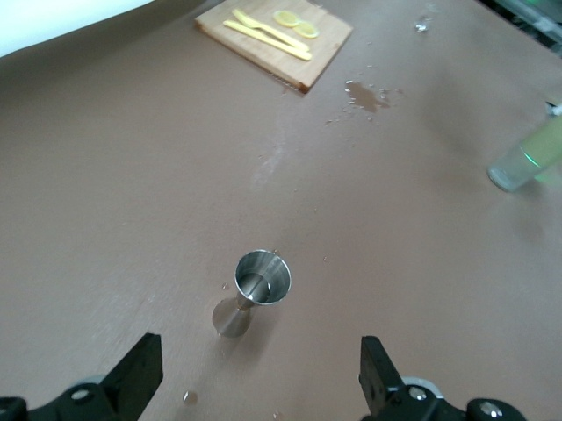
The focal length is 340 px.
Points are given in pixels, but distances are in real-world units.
**Distance, the point at column 153, row 114 to the point at column 466, row 306?**
Around 0.529 m.

**For the point at column 153, row 114 and the point at column 133, row 224, whose distance to the camera is larger?**
The point at column 153, row 114.

**In terms of depth, which comes first from the camera: the point at column 476, row 149 or the point at column 468, row 24?**
The point at column 476, row 149.

**From the camera, how far is the point at column 466, row 306?**
Around 0.494 m.

**Measure how much further back the point at column 471, row 66 is relative to the point at column 520, row 309.**
Around 0.495 m.

**how far the point at column 468, row 24 from the point at column 476, row 149**
Around 0.793 m.

